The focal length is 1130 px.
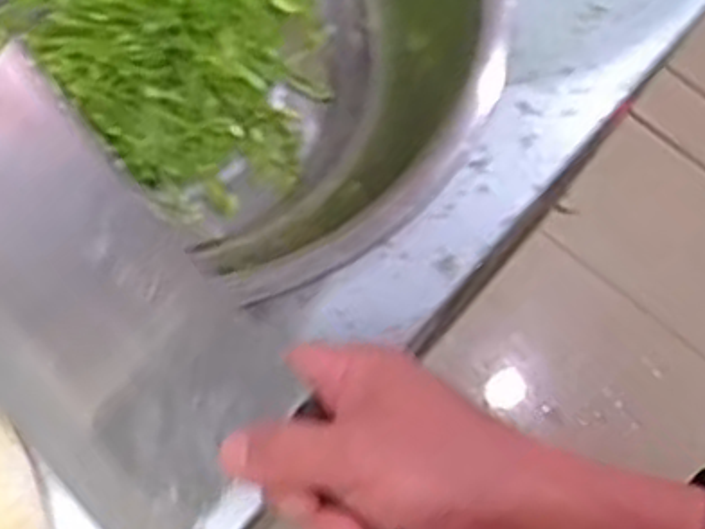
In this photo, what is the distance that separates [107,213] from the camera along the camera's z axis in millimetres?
458

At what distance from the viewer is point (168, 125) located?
0.646 m

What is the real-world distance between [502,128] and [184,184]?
19.8 cm

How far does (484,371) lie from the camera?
5.209ft

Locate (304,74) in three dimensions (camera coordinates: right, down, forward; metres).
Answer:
(-0.031, -0.112, 0.696)

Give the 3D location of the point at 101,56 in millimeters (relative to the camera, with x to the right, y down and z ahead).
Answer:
(-144, -117, 645)

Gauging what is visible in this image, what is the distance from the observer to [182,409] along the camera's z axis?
445mm

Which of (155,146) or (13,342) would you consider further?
(155,146)

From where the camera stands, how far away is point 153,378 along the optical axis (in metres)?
0.449

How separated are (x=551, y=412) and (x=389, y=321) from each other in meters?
0.983

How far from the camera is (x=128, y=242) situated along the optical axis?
1.496 feet

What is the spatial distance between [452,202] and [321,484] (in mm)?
306

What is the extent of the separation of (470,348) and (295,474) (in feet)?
3.891

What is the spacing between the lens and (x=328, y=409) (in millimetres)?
435

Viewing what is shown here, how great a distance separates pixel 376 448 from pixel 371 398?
0.021 meters

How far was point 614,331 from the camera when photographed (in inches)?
63.87

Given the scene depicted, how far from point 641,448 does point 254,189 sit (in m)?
1.075

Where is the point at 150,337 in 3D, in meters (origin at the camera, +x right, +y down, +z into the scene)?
(-0.083, 0.030, 0.451)

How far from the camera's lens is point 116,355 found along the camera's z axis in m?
0.453
